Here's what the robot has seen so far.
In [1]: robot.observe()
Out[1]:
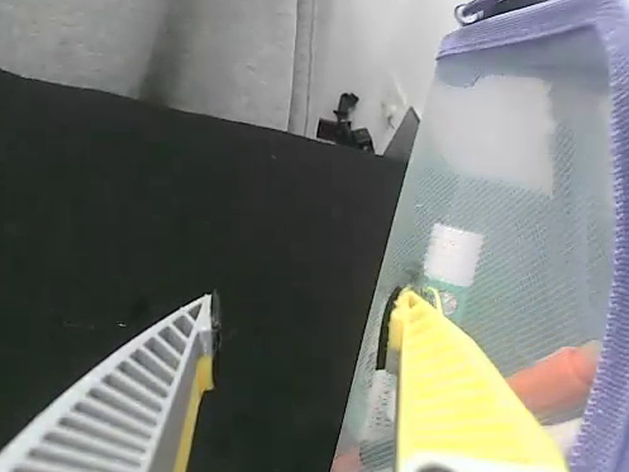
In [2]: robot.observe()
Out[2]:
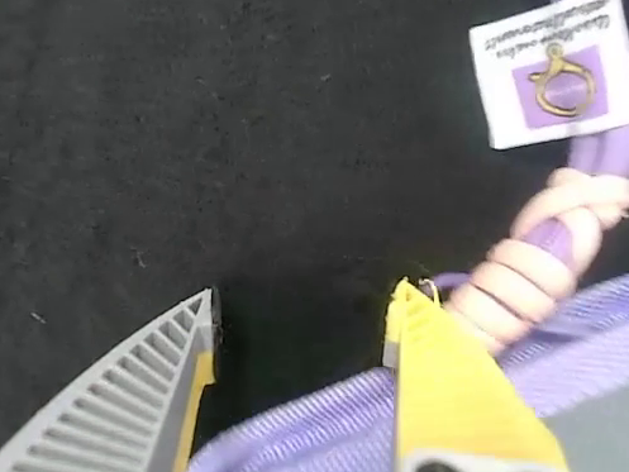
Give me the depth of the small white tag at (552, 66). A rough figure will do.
It's 0.17 metres away.
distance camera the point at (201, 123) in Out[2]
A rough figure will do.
0.17 metres.
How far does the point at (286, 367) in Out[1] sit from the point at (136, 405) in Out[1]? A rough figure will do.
Just about 0.28 metres.
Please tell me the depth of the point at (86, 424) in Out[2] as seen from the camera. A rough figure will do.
Looks like 0.09 metres.
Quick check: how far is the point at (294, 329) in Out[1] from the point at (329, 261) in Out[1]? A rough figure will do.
roughly 0.06 metres
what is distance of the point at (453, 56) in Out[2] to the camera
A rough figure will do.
I'd say 0.18 metres.
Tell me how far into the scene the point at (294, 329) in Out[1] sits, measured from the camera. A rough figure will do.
0.40 metres or so.
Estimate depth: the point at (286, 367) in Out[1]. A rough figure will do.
0.37 metres.
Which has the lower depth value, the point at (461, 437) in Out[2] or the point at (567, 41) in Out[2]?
The point at (461, 437) in Out[2].
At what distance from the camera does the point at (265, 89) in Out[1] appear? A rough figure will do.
I'd say 0.57 metres.
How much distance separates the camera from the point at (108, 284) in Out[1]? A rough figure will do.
I'd estimate 0.36 metres.
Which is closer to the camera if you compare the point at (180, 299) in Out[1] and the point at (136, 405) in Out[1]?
The point at (136, 405) in Out[1] is closest.
